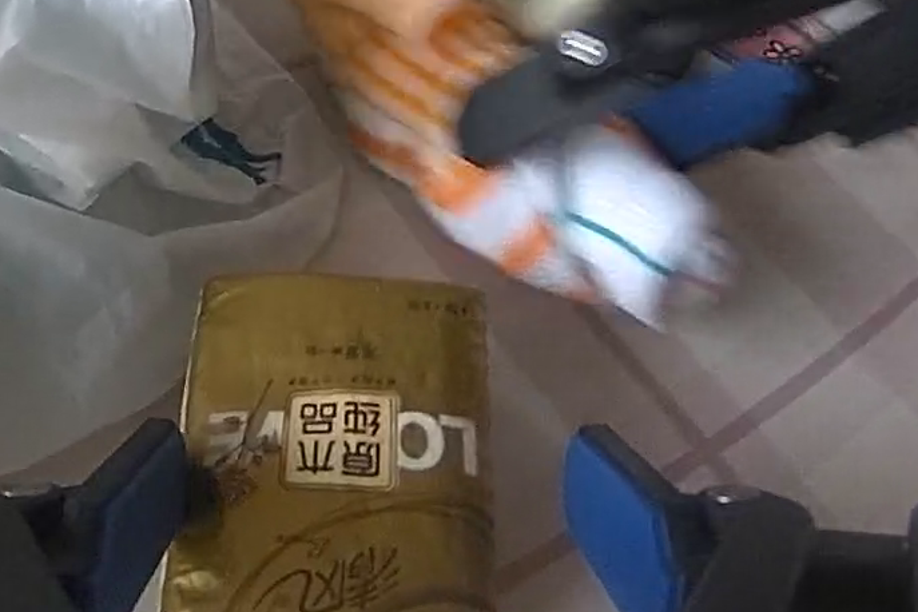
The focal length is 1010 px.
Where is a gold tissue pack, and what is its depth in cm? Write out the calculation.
Location: (336, 401)
Opposite edges: (213, 479), (490, 485)
Span in the image = sqrt((490 - 213)^2 + (485 - 479)^2) = 277 px
Actual span ≈ 4.5 cm
Depth = focal length * actual span / span in the image = 1010 * 4.5 / 277 = 16.4 cm
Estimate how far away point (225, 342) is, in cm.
17.6
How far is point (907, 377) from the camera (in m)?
0.215
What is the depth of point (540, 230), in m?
0.198
